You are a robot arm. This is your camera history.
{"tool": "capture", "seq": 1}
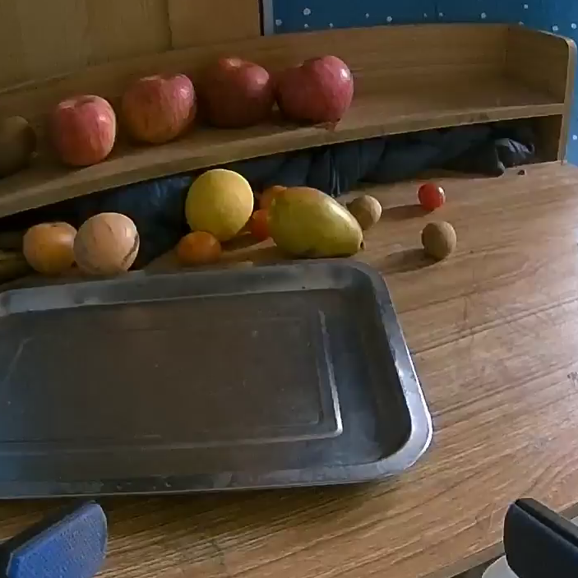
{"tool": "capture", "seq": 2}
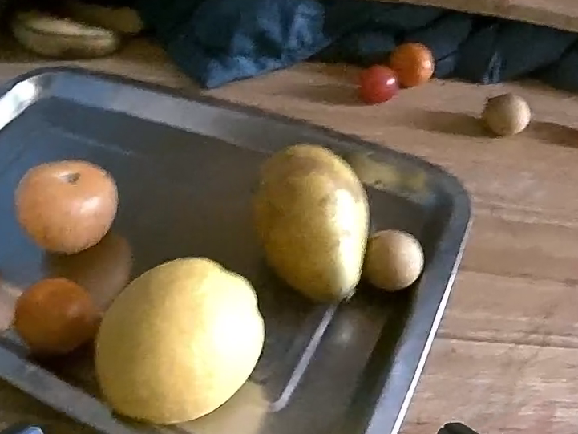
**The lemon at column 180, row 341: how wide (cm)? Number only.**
6.7

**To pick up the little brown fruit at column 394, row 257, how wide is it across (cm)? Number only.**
2.6

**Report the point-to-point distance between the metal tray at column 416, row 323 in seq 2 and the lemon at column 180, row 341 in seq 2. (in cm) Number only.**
10.2

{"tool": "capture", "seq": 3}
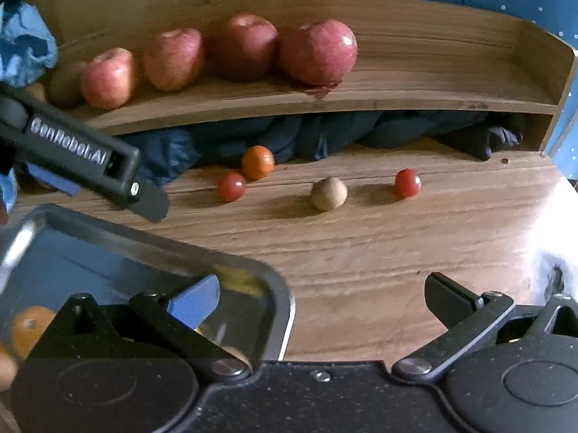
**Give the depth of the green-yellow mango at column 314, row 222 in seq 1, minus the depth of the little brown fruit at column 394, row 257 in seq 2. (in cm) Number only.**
19.3

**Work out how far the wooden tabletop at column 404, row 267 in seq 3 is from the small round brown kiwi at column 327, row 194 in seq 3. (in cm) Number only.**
8.3

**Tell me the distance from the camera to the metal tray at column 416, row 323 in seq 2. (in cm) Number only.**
24.1

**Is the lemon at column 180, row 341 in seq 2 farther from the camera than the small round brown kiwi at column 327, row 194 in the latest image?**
no

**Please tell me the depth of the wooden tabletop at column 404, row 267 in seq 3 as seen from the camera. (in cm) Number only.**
23.0

